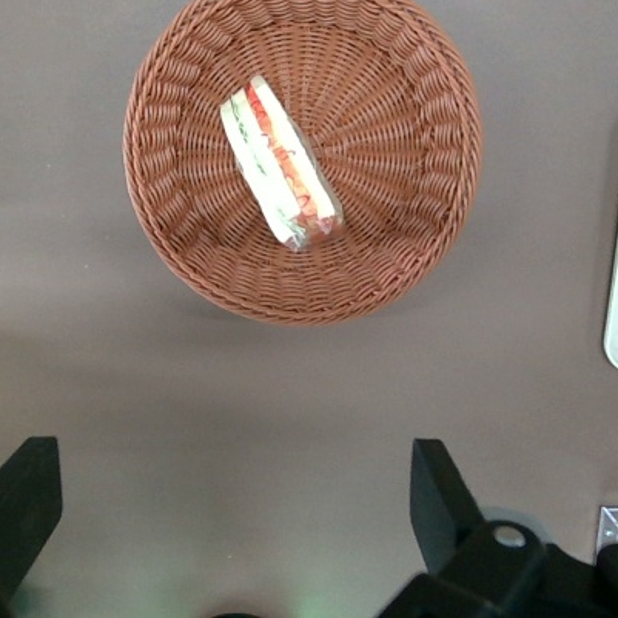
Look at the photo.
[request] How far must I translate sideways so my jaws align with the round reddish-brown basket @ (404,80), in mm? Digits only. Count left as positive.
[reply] -117
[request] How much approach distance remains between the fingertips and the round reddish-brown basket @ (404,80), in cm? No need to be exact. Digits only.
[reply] 38
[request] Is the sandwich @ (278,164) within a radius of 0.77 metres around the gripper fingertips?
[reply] yep
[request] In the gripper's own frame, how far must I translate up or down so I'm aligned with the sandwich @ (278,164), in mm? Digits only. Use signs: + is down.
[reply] -73
